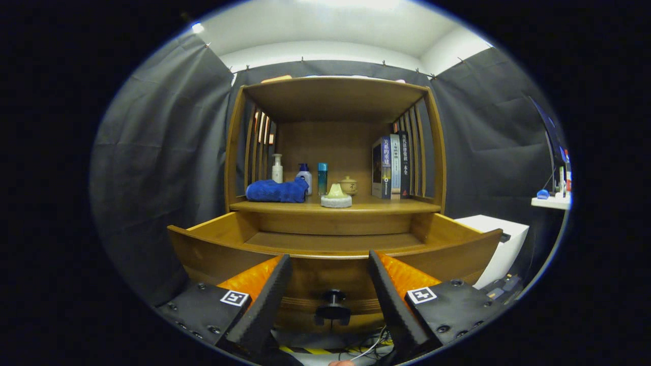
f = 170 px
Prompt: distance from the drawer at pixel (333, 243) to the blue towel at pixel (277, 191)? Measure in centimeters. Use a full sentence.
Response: The vector from the drawer at pixel (333, 243) to the blue towel at pixel (277, 191) has a length of 23.5 cm.

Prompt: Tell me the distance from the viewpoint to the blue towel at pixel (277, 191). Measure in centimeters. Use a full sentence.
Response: The scene depth at the blue towel at pixel (277, 191) is 46.1 cm.

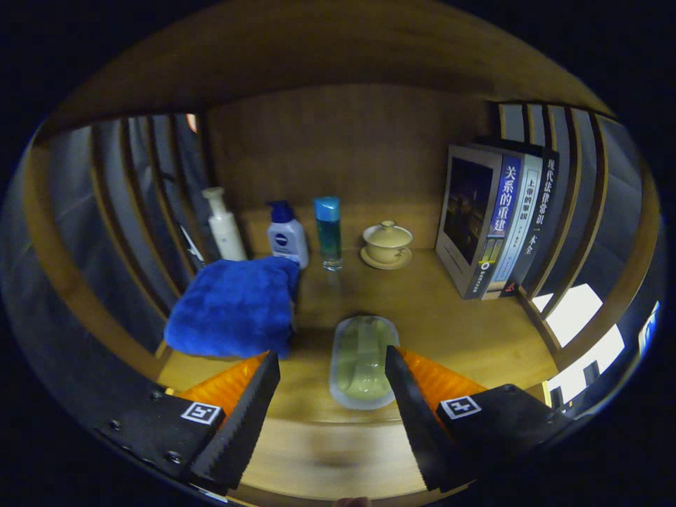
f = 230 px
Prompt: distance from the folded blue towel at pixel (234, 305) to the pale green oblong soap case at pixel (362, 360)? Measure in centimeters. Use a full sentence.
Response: The vector from the folded blue towel at pixel (234, 305) to the pale green oblong soap case at pixel (362, 360) has a length of 17.6 cm.

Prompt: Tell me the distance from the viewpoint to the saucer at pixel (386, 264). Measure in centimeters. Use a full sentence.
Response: The scene depth at the saucer at pixel (386, 264) is 41.8 cm.

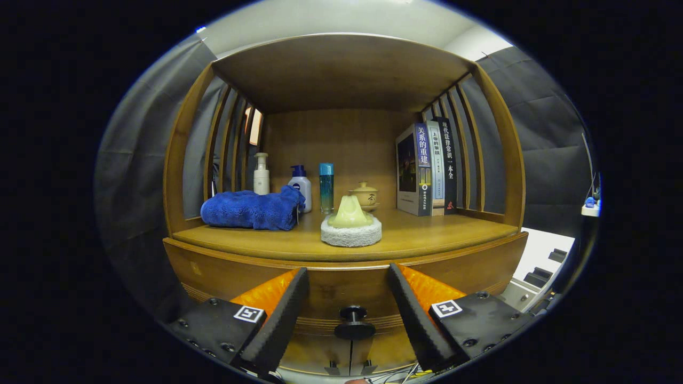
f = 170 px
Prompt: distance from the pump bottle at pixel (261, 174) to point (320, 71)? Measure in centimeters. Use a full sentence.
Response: The vector from the pump bottle at pixel (261, 174) to point (320, 71) has a length of 36.5 cm.

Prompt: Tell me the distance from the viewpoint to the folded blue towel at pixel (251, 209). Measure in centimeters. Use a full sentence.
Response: The scene depth at the folded blue towel at pixel (251, 209) is 24.9 cm.

